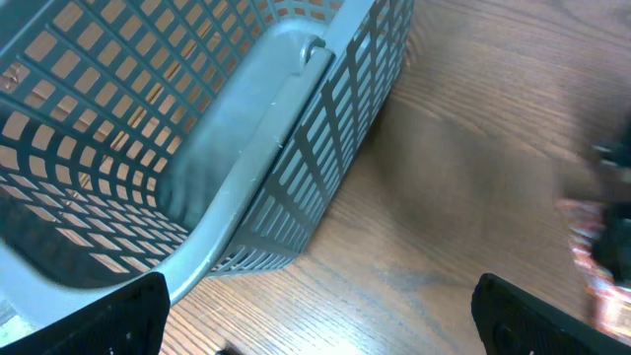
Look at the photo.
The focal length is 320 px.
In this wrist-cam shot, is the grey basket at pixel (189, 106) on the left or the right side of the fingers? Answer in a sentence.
Aligning the TCP with the grey basket requires a shift to the left.
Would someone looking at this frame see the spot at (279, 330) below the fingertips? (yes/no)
Yes.
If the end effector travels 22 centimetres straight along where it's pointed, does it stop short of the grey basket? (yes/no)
Yes
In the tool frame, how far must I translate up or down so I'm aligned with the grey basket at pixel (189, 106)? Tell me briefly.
You'd move 3.4 centimetres down.
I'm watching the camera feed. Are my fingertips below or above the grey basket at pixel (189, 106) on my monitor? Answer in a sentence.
In the picture, the fingertips are below the grey basket at pixel (189, 106).
